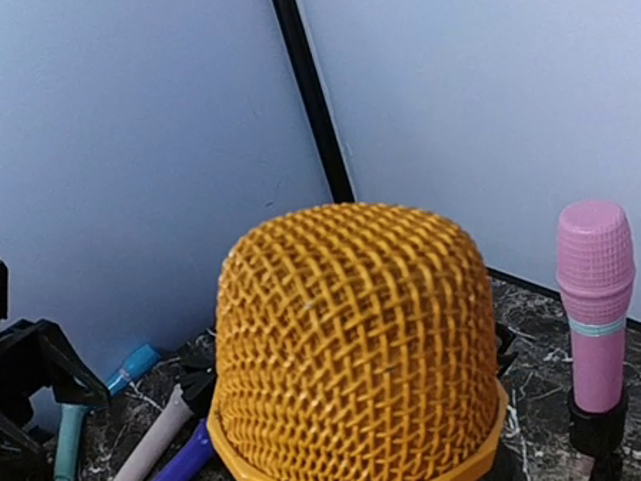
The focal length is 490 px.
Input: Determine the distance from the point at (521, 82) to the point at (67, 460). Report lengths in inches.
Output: approximately 32 in
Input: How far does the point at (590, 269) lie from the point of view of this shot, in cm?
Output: approximately 22 cm
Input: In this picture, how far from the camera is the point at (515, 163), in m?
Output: approximately 0.61 m
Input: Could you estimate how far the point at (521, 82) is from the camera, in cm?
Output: approximately 54 cm
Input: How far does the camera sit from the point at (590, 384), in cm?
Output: approximately 26 cm
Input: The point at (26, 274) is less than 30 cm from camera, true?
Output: no
